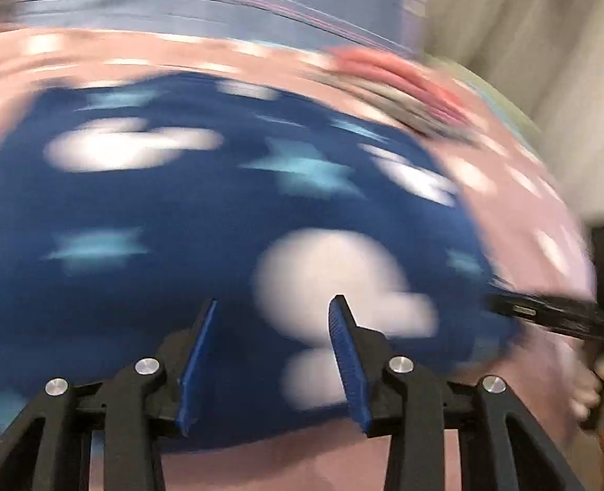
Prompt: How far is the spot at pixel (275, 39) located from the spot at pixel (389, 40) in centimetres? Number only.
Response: 52.6

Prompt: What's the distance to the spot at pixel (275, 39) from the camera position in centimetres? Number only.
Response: 87.0

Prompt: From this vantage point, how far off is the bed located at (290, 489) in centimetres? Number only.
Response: 12.8

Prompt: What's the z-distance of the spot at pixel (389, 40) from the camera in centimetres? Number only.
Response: 108.6

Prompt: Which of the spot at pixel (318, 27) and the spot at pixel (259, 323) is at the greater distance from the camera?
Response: spot at pixel (318, 27)

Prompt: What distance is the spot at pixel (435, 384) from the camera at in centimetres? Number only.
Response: 7.2

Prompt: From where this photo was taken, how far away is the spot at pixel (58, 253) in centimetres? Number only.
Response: 11.2

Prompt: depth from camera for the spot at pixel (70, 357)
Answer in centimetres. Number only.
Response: 9.8

